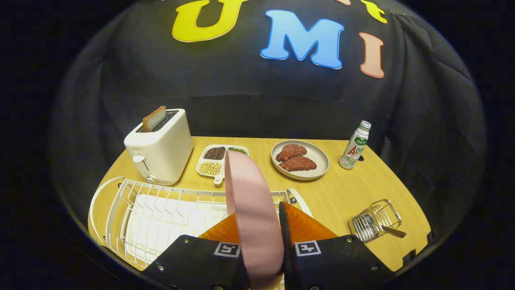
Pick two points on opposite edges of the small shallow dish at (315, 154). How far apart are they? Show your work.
Actual size ≈ 21.6 cm
Edge pixels: (270, 152), (328, 167)
Apparent size = √((328 - 270)² + (167 - 152)²) = 60 px
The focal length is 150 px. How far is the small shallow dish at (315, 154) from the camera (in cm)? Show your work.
Depth = focal length · actual size / apparent size = 150 · 21.6 / 60 = 54.0 cm
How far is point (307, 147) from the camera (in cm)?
60.5
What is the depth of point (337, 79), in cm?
58.2
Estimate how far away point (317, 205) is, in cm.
35.9
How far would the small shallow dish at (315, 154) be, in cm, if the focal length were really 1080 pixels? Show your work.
Depth = focal length · actual size / apparent size = 1080 · 21.6 / 60 = 388.8 cm
